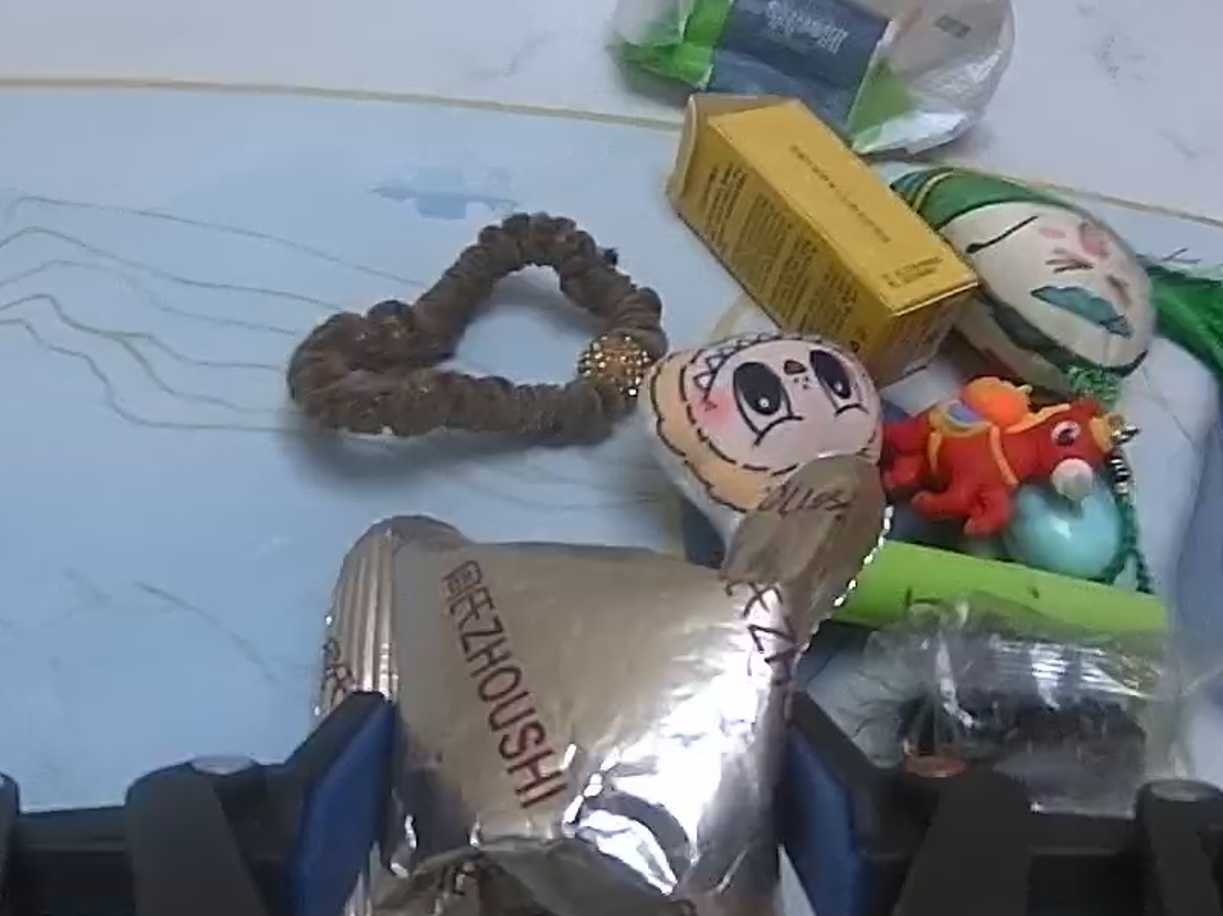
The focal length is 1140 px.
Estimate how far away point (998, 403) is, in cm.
23.4
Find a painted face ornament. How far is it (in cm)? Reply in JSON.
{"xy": [743, 412], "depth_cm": 20.9}
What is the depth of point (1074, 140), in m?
0.360
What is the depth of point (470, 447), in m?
0.231
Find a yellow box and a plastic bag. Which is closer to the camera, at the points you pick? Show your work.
Yellow box: at (819, 240), depth ~ 24.7 cm
Plastic bag: at (869, 20), depth ~ 29.6 cm
Comparison: 24.7 < 29.6
Answer: yellow box
